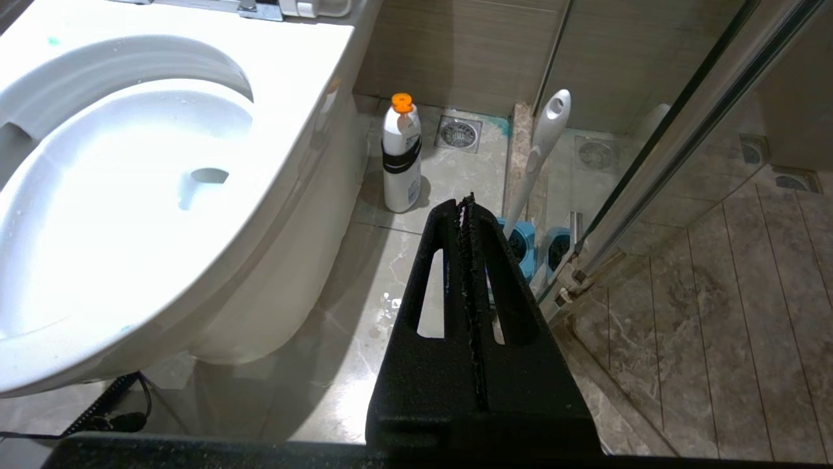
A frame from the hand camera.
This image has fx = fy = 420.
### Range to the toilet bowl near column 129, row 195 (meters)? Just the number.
0.563

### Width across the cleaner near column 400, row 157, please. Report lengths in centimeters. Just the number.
6.8

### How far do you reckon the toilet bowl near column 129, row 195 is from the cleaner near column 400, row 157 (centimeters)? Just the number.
39.6

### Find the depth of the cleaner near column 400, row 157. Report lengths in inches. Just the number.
27.9

